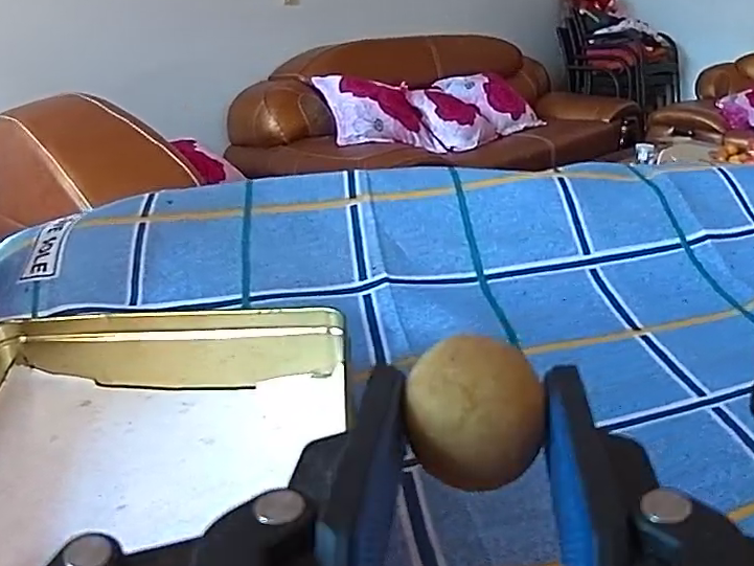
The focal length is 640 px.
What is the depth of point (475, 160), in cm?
259.7
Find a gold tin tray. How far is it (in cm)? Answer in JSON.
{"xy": [204, 347], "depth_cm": 29.6}
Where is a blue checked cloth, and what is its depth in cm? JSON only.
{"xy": [657, 281], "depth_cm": 42.5}
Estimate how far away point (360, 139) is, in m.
2.450
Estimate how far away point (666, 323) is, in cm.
38.1
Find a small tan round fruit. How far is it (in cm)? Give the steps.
Location: (471, 394)
Opposite edges: (475, 335), (475, 490)
Size in the image = 490 - 335 = 155 px
Real size ≈ 2.8 cm
Depth = focal length * real size / size in the image = 640 * 2.8 / 155 = 11.6 cm
